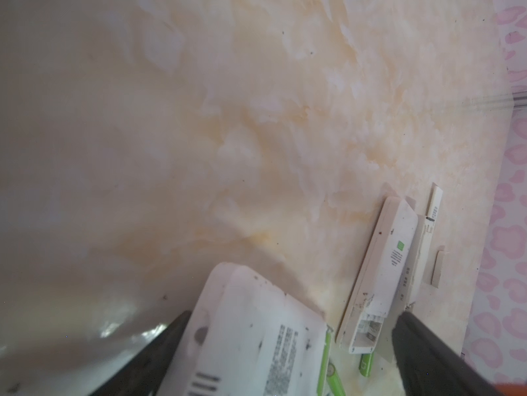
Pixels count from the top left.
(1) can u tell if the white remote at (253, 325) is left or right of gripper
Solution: Left
